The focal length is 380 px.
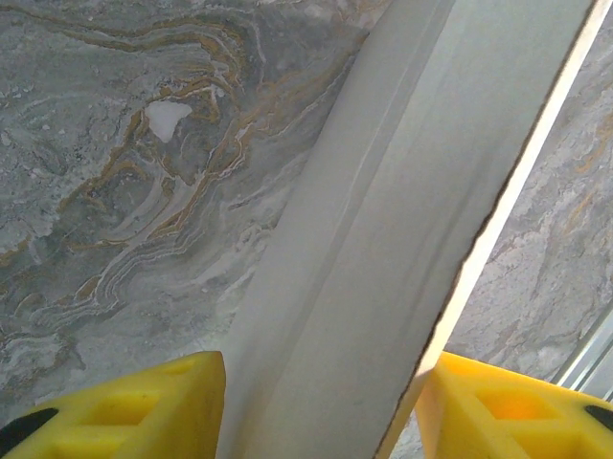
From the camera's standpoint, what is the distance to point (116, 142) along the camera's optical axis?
181 mm

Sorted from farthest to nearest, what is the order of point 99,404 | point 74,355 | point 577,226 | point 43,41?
1. point 577,226
2. point 74,355
3. point 43,41
4. point 99,404

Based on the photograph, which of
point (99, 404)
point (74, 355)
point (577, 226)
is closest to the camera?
point (99, 404)

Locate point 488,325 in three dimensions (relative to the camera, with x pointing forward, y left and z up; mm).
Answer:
(238, -113, -61)

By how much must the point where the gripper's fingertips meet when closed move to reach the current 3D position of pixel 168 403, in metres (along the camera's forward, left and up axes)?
(-0.027, 0.027, 0.004)

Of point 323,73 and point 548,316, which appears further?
point 548,316

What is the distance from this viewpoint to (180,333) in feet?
0.66

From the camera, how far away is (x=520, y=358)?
0.25m

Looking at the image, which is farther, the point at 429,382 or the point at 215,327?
the point at 215,327

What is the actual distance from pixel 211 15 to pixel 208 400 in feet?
0.57

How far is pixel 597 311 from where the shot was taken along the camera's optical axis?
25.3 cm

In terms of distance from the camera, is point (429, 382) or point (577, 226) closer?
point (429, 382)

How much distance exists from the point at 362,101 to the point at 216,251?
0.10 m

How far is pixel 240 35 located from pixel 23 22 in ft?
0.31

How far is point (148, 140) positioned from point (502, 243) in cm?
21.0

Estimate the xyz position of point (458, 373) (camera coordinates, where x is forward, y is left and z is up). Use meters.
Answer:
(0.075, -0.030, -0.029)

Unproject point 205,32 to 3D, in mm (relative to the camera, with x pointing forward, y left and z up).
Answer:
(182, 52, 97)

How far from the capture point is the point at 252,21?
18.5 centimetres

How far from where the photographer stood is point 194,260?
196 millimetres

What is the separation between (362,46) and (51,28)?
148mm

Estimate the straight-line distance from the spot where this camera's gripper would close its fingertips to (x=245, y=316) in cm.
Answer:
9.4

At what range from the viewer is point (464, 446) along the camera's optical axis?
0.205 ft

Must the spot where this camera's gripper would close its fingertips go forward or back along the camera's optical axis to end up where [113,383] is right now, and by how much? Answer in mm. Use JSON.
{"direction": "back", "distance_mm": 20}

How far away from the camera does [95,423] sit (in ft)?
0.21

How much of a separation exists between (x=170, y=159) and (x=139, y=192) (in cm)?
2.3

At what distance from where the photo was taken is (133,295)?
193 millimetres

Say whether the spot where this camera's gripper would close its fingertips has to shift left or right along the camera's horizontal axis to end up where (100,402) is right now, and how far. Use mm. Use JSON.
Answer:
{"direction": "left", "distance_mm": 39}
